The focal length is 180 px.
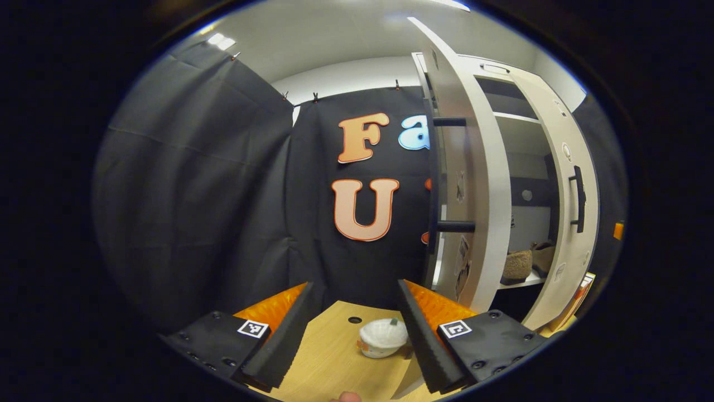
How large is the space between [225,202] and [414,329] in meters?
0.771

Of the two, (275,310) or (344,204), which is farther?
(344,204)

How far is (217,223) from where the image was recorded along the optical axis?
55.4 centimetres

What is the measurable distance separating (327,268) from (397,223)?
467 mm

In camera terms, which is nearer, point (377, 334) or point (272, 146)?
point (377, 334)

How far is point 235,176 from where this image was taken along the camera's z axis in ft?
2.085

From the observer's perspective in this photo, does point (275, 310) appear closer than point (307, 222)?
Yes

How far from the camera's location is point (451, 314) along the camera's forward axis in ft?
0.261

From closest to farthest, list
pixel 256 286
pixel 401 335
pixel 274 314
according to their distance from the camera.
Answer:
pixel 274 314 → pixel 401 335 → pixel 256 286

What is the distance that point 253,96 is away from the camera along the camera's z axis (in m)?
0.634

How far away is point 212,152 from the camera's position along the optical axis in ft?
1.664

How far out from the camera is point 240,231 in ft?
2.197

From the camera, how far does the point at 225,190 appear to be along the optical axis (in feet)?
1.937

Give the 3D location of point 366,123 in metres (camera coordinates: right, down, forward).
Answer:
(0.060, -0.487, 0.862)

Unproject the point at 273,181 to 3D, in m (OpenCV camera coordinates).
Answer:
(-0.432, -0.134, 0.861)

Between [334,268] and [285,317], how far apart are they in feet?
2.818

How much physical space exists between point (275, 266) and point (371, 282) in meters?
0.511

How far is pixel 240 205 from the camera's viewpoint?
67.6 cm

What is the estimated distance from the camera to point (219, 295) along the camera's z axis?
504 millimetres

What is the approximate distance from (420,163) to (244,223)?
0.876 metres

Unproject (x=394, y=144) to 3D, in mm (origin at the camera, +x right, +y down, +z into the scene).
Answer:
(192, -328, 819)

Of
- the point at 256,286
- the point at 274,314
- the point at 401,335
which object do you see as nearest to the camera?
the point at 274,314

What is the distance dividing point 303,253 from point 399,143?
810 mm
